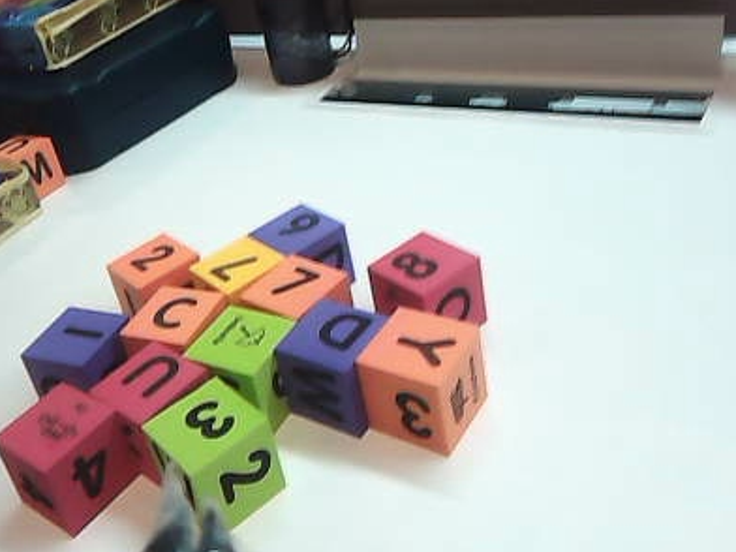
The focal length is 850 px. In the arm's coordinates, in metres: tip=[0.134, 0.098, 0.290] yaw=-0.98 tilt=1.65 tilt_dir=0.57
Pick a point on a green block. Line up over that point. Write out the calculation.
Green block: at (214, 434)
Going straight down, the gripper lands: below the image
Offset right in the image: about -0.072 m
Offset up in the image: about 0.266 m
Image right, in the arm's axes = (cos(yaw), sin(yaw)) = (cos(-0.98), sin(-0.98)) = (0.557, -0.830)
Image up, in the arm's axes = (-sin(yaw), cos(yaw)) = (0.830, 0.557)
Move = offset right * image right + offset up * image up = -0.072 * (0.557, -0.830) + 0.266 * (0.830, 0.557) = (0.181, 0.208) m
New position = tip + move = (0.134, 0.098) + (0.181, 0.208) = (0.315, 0.306) m
Distance to move = sqrt(0.181^2 + 0.208^2) = 0.276 m
Lined up before the move (within 0.02 m)? 0.276 >= 0.02, so no
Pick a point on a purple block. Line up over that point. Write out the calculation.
Purple block: at (314, 355)
Going straight down, the gripper lands: below the image
Offset right in the image: about -0.019 m
Offset up in the image: about 0.315 m
Image right, in the arm's axes = (cos(yaw), sin(yaw)) = (cos(-0.98), sin(-0.98)) = (0.557, -0.830)
Image up, in the arm's axes = (-sin(yaw), cos(yaw)) = (0.830, 0.557)
Move = offset right * image right + offset up * image up = -0.019 * (0.557, -0.830) + 0.315 * (0.830, 0.557) = (0.251, 0.191) m
New position = tip + move = (0.134, 0.098) + (0.251, 0.191) = (0.385, 0.289) m
Distance to move = sqrt(0.251^2 + 0.191^2) = 0.315 m
Lined up before the move (within 0.02 m)? 0.315 >= 0.02, so no
